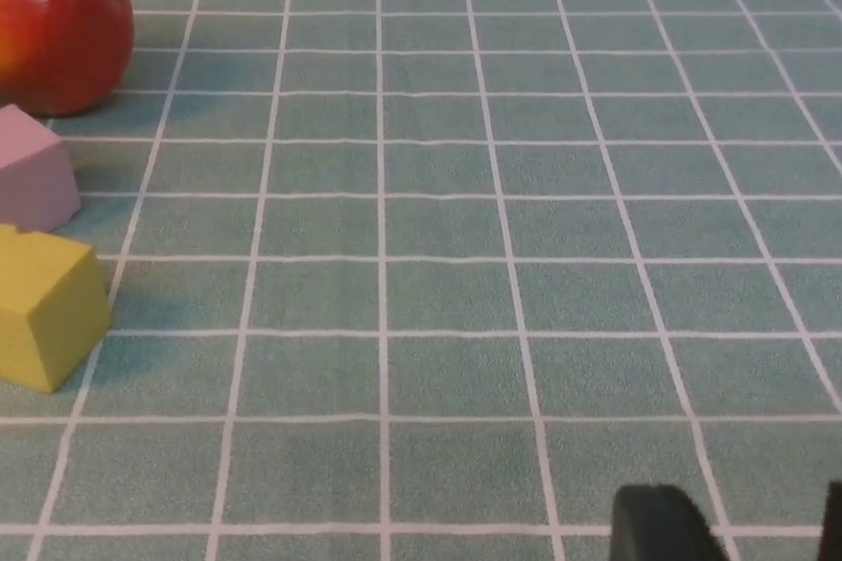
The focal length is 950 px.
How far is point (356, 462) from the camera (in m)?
0.288
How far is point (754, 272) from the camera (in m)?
0.352
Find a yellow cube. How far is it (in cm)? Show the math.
Pixel: (20, 295)
Edge pixels: (1, 378), (42, 232)
Size in pixels = sqrt((42 - 1)^2 + (378 - 232)^2) = 152 px
Physical size ≈ 4.9 cm
Depth = focal length * physical size / size in pixels = 950 * 4.9 / 152 = 30.6 cm
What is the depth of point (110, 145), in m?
0.414
